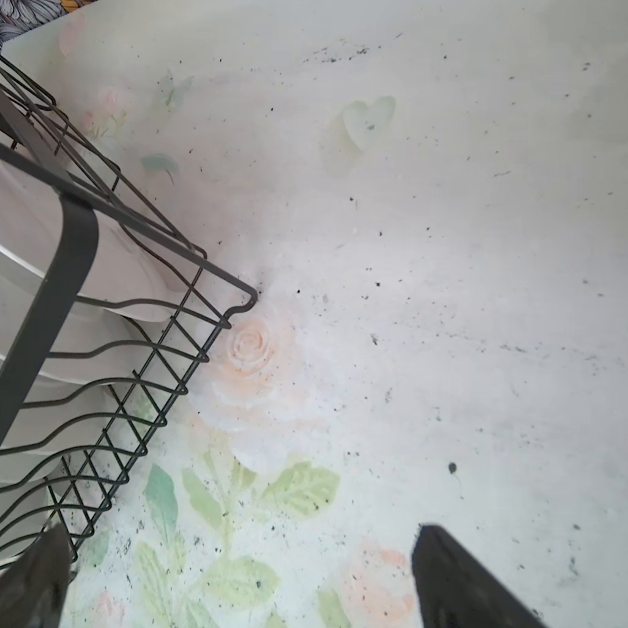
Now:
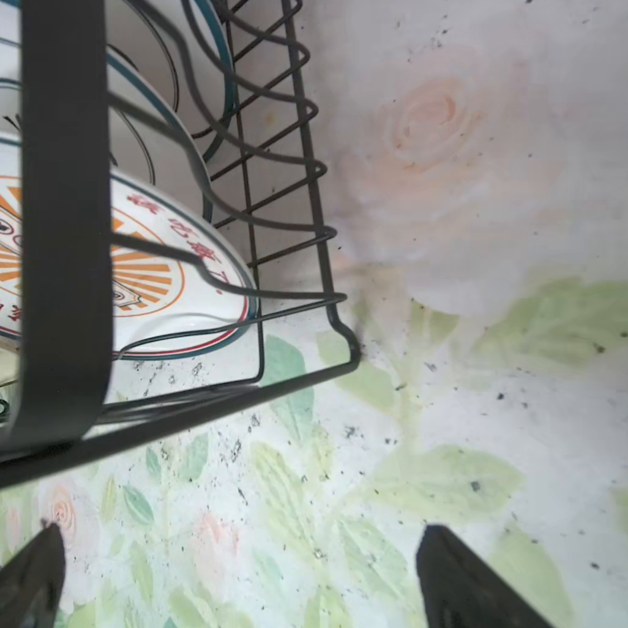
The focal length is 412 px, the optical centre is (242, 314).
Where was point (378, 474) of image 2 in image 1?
[210, 572]
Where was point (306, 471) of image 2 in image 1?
[170, 566]
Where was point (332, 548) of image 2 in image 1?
[181, 622]
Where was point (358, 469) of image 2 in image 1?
[199, 567]
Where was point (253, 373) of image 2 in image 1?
[142, 488]
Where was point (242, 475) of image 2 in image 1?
[130, 565]
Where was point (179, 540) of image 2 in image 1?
[83, 613]
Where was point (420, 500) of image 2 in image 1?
[231, 591]
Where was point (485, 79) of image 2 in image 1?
[277, 330]
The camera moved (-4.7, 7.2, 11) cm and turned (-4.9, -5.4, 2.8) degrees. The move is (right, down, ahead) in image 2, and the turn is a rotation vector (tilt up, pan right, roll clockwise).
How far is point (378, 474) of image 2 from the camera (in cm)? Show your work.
Same point in image 1: (210, 572)
Lens distortion: small, but non-square pixels can throw off triangulation
Depth by eye ≈ 18.1 cm
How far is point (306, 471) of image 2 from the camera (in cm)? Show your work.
Same point in image 1: (170, 566)
Lens distortion: small, but non-square pixels can throw off triangulation
Depth by eye ≈ 20.3 cm
